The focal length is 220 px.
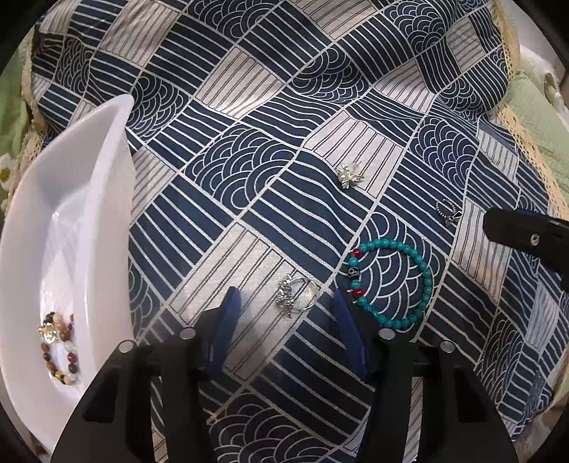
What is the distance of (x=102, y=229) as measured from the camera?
0.302 feet

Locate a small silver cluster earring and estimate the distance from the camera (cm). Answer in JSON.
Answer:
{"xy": [349, 175], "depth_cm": 15.8}

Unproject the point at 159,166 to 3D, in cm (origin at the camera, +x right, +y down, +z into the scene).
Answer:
(-11.5, -6.5, 17.1)

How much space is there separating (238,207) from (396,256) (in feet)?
0.38

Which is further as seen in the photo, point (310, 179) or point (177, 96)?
point (177, 96)

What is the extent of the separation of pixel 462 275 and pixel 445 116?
0.593 feet

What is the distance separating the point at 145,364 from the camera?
60mm

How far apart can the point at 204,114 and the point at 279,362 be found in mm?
232

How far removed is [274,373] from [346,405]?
0.162ft

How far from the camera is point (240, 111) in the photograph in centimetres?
19.2

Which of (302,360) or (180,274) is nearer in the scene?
(302,360)

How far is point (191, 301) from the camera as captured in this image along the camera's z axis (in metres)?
0.13

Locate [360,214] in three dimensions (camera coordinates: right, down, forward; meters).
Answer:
(0.053, -0.016, 0.147)

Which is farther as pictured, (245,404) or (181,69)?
(181,69)

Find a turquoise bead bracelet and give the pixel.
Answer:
[391, 281]

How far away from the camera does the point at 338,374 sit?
10.7cm

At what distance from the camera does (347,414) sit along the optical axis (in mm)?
97

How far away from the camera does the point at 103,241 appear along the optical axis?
0.09m

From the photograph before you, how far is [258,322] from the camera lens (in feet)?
0.40

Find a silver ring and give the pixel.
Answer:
(295, 296)

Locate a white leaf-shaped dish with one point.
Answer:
(71, 214)
